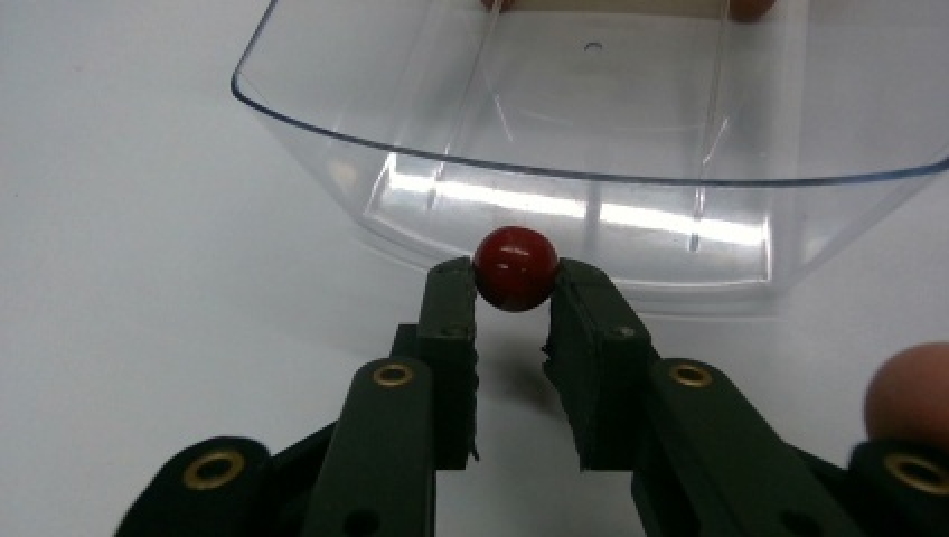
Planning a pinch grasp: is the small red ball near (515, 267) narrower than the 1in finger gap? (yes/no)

yes

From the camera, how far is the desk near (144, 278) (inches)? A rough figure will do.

6in

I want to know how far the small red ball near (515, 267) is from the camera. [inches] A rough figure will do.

3in

